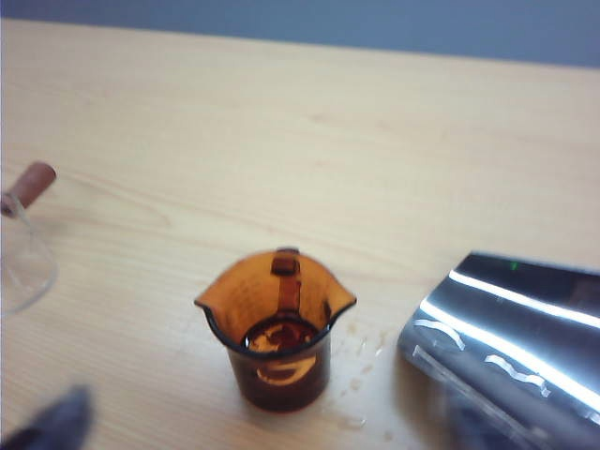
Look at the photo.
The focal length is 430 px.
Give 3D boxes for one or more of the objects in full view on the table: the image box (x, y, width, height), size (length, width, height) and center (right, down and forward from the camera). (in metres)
- amber glass measuring cup: [195, 248, 161, 163]; [0.057, 0.057, 0.062]; [-0.009, 0.055, 0.207] m

